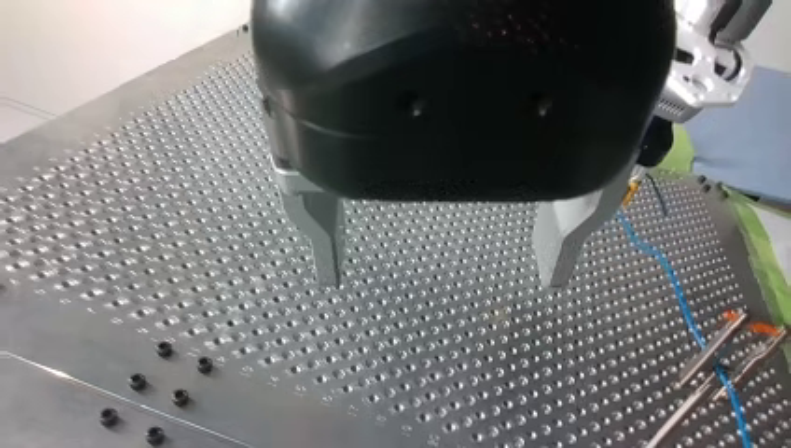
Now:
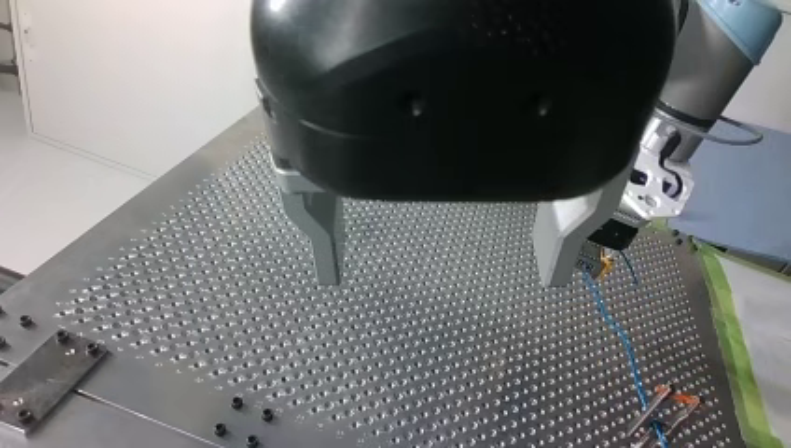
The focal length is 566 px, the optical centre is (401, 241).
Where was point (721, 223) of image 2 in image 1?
[751, 170]
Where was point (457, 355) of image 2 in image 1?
[453, 300]
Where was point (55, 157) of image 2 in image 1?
[23, 123]
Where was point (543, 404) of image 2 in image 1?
[560, 357]
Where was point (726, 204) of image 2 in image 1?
[756, 151]
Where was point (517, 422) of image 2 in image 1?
[528, 379]
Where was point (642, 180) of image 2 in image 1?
[690, 62]
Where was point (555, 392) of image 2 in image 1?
[573, 345]
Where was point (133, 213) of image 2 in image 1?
[56, 133]
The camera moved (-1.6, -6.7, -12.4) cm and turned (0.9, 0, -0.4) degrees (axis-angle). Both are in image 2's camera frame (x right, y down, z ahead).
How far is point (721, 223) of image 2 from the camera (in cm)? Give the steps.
Match in image 1: (751, 170)
Lens distortion: small
With the camera's turn undone = (751, 170) rotated by (-0.9, 0, 0.4) degrees = (751, 181)
Disparity in y = 181 - 223 = -42 px
Pixels from centre = 181 - 241 = -60 px
Depth = (focal length * move down - pixels from centre * move ahead) / disparity = (566 * (-6.7) - (-60) * (-12.4)) / (-42) = (-3792.2 - 744) / (-42) = -4536.2 / (-42) = 108.0 cm
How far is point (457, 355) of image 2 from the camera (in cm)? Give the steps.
Match in image 1: (453, 300)
Lens distortion: small
With the camera's turn undone = (453, 300) rotated by (-0.9, 0, 0.4) degrees = (453, 309)
Disparity in y = 309 - 355 = -46 px
Pixels from centre = 309 - 241 = 68 px
Depth = (focal length * move down - pixels from centre * move ahead) / disparity = (566 * (-6.7) - 68 * (-12.4)) / (-46) = (-3792.2 - (-843.2)) / (-46) = -2949 / (-46) = 64.1 cm
